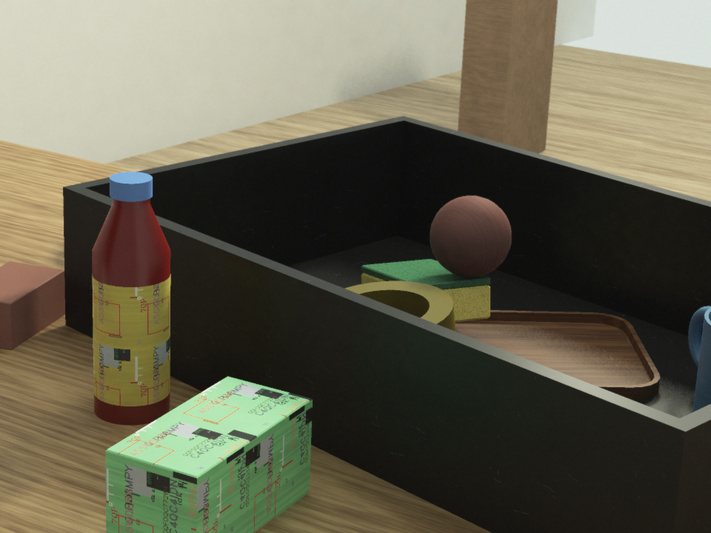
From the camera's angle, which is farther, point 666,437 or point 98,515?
point 98,515

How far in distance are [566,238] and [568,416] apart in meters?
0.493

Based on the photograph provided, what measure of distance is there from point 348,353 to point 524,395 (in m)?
0.155

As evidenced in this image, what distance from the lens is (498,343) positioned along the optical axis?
1344 millimetres

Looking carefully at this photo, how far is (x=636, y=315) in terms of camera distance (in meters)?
1.420

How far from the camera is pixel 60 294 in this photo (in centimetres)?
136.5

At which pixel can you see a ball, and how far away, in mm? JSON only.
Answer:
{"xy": [470, 236], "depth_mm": 1297}

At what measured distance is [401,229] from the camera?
5.267 ft

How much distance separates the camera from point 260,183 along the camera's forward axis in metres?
1.457

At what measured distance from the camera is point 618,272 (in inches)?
56.09

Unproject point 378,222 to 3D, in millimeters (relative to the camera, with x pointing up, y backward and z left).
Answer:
(43, -1585, -23)

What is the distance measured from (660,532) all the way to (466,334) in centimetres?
42.9

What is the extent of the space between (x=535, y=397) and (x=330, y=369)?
0.183 m

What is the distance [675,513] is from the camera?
940mm

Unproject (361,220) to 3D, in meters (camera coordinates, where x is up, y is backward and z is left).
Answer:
(0.044, -1.566, -0.006)

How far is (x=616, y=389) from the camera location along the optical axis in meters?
1.248

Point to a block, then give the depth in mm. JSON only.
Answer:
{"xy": [28, 301], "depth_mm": 1315}

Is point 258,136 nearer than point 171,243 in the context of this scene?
No

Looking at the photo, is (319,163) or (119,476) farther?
(319,163)
